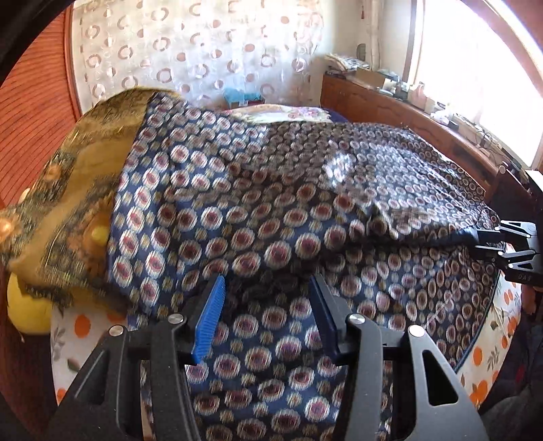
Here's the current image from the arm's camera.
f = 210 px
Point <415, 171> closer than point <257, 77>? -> yes
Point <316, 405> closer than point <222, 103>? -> yes
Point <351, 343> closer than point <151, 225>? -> yes
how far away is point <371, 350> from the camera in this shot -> Its depth is about 5.7 cm.
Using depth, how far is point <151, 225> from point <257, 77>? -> That's roughly 196.5 cm.
